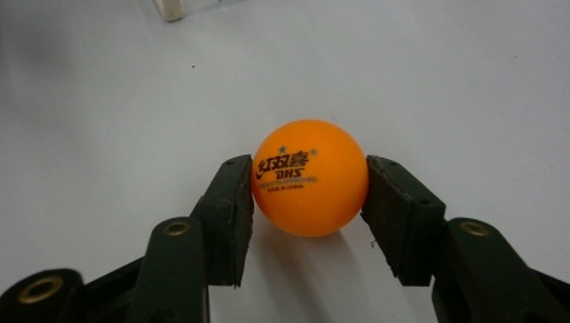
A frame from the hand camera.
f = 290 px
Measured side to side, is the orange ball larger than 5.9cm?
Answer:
No.
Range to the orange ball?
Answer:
Approximately 6.9cm.
